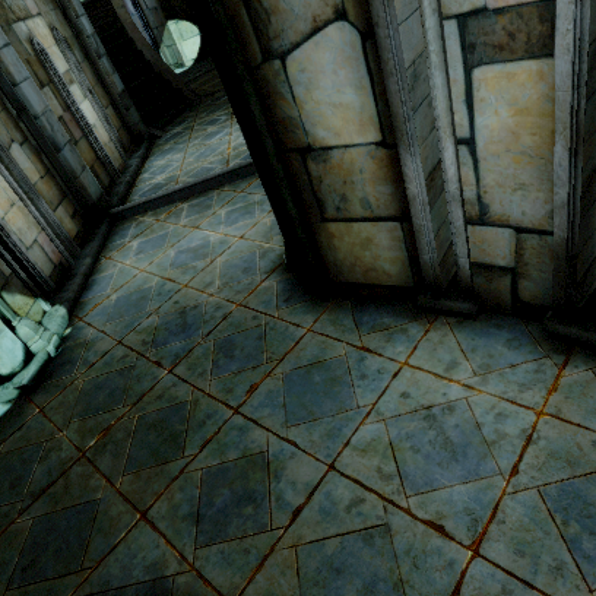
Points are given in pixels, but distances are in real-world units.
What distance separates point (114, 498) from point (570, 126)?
367cm

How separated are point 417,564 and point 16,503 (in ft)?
9.93

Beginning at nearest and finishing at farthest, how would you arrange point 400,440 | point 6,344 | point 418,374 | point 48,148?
point 400,440 < point 418,374 < point 6,344 < point 48,148

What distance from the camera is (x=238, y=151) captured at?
815 cm

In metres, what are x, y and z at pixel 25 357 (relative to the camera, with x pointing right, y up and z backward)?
(-2.80, -0.60, -4.77)

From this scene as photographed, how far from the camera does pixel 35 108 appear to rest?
20.5 feet

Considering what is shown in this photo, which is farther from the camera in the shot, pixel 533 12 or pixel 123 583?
pixel 123 583

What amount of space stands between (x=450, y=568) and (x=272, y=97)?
299 cm

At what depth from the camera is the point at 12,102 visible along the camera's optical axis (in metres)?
6.04

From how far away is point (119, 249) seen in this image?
6609 millimetres

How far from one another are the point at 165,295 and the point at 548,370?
3831 mm

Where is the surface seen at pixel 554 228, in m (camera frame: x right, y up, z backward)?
(1.50, 0.41, -2.75)

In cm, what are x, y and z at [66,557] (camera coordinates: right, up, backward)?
(-154, -172, -312)

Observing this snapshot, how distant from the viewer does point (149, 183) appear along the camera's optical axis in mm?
8358

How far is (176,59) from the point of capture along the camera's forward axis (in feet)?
55.8

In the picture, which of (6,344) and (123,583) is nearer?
(123,583)

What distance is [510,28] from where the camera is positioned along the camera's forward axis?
225 cm

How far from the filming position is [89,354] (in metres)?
4.84

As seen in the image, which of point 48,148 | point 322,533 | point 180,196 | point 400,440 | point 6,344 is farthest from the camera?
point 180,196

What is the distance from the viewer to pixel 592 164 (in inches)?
102

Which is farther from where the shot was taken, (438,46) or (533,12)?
(438,46)

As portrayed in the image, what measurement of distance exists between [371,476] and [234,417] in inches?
46.6

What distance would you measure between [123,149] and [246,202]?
14.2 feet
